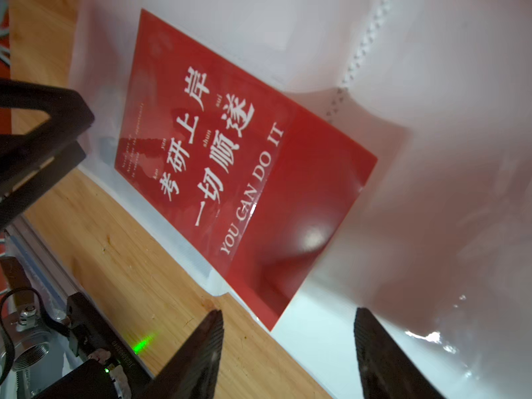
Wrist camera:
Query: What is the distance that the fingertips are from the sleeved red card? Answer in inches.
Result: Distance from the fingertips to the sleeved red card: 2.6 inches.
